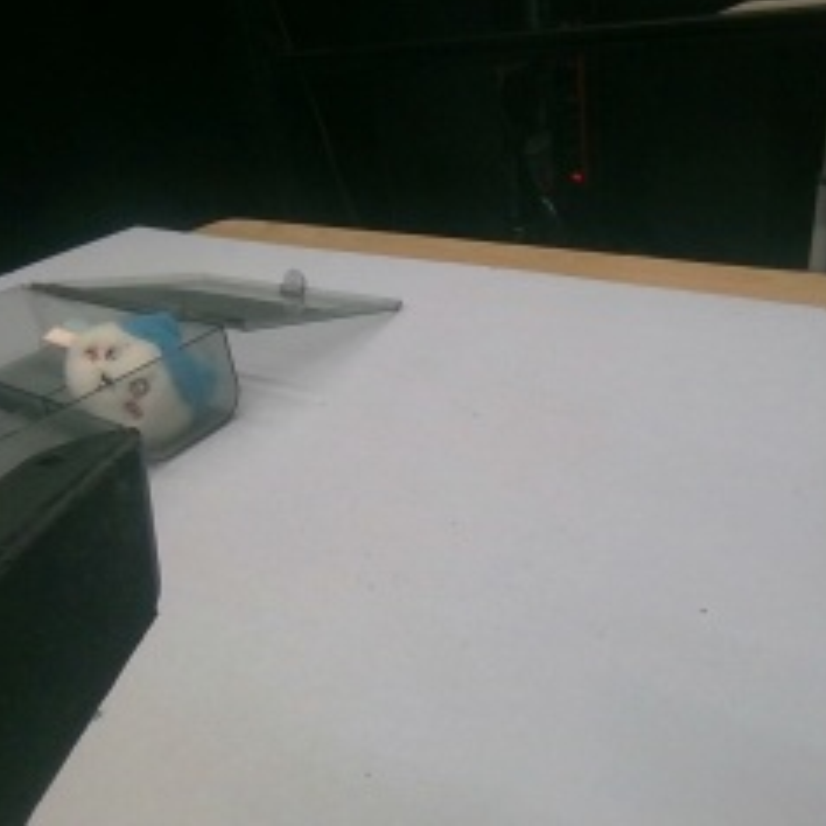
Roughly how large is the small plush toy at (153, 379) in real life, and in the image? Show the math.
Actual size ≈ 6.3 cm
Edge pixels: (83, 334), (198, 408)
Apparent size = √((198 − 83)² + (408 − 334)²) = 137 px
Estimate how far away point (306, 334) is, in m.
0.437
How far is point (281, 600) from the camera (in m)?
0.245
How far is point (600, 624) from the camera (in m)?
0.218
